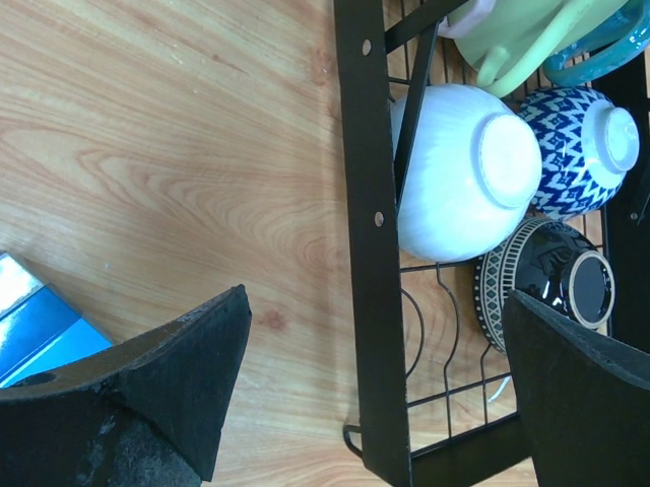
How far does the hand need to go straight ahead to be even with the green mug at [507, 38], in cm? about 20.8 cm
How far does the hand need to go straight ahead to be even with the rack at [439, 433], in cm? about 1.9 cm
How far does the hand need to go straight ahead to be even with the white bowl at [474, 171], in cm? about 10.3 cm
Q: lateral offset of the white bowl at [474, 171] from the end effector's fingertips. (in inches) right: 2.1 in
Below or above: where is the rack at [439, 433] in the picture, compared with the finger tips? below
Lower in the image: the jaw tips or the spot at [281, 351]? the spot at [281, 351]
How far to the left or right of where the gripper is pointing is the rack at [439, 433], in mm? right: 46 mm
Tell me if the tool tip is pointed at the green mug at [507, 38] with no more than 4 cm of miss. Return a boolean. false
